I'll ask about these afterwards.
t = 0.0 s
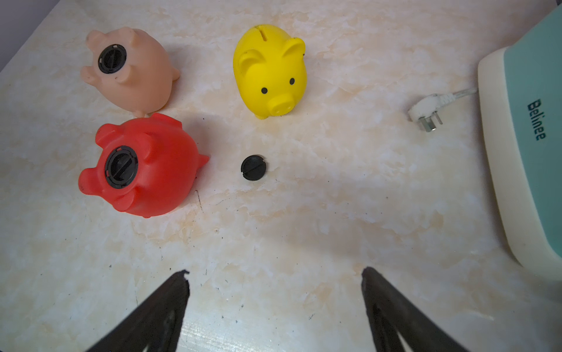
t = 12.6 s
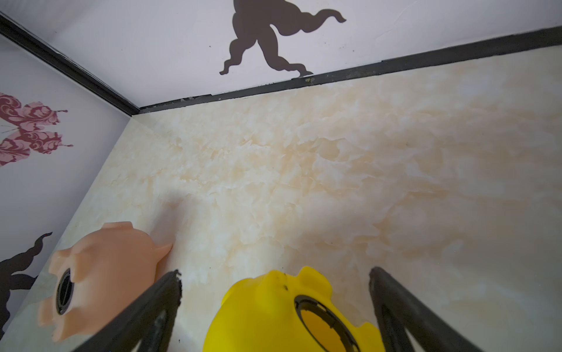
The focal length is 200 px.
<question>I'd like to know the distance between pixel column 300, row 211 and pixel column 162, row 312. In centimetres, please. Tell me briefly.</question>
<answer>roughly 16.5 cm</answer>
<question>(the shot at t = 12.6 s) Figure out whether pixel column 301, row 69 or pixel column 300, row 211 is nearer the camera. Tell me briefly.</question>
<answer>Closer: pixel column 300, row 211</answer>
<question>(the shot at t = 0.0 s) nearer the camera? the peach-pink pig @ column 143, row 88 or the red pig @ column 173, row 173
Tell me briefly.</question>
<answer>I'd say the red pig.</answer>
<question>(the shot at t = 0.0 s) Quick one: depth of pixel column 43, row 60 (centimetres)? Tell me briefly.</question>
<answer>Maybe 45.6 cm.</answer>
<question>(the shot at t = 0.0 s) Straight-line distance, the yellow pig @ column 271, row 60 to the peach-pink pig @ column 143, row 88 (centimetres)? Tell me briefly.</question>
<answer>About 19.5 cm, straight-line.</answer>
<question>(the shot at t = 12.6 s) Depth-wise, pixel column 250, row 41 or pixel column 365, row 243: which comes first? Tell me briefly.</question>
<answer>That would be pixel column 365, row 243.</answer>
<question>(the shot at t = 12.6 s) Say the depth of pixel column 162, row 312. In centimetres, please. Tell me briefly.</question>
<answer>Estimated at 8.2 cm.</answer>
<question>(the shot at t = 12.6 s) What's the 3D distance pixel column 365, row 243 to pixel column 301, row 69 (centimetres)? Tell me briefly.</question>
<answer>About 27.4 cm apart.</answer>
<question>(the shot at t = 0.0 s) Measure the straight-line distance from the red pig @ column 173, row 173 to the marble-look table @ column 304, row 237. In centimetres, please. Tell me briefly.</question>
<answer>Close to 17.5 cm.</answer>
